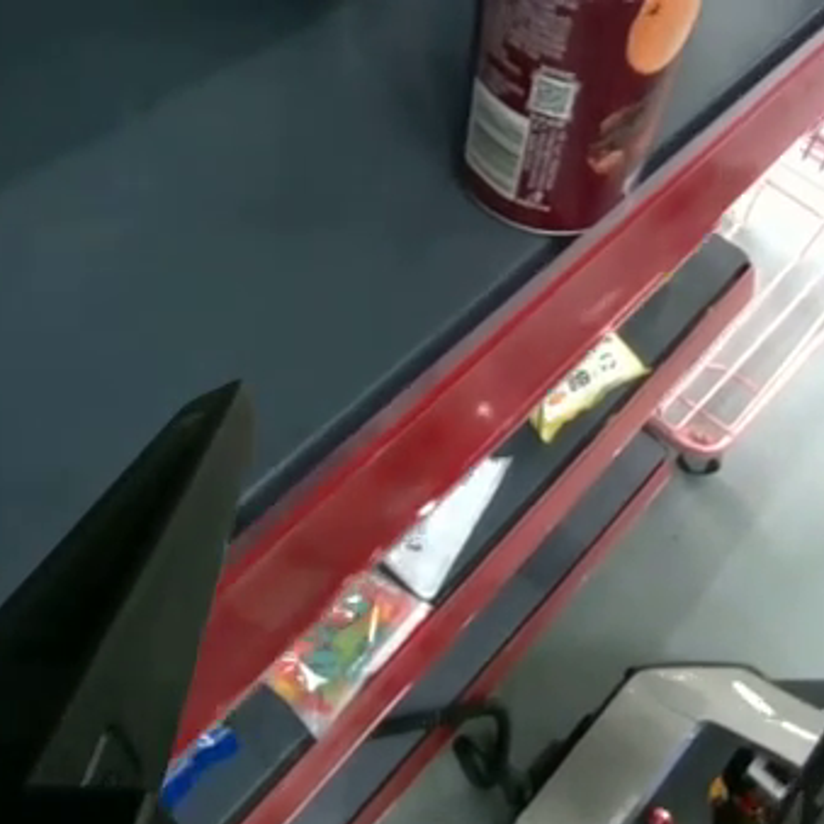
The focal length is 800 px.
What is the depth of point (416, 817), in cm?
102.8
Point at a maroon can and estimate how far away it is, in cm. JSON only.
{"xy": [574, 64], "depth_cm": 23.1}
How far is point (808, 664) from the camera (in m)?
1.27
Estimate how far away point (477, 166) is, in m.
0.27
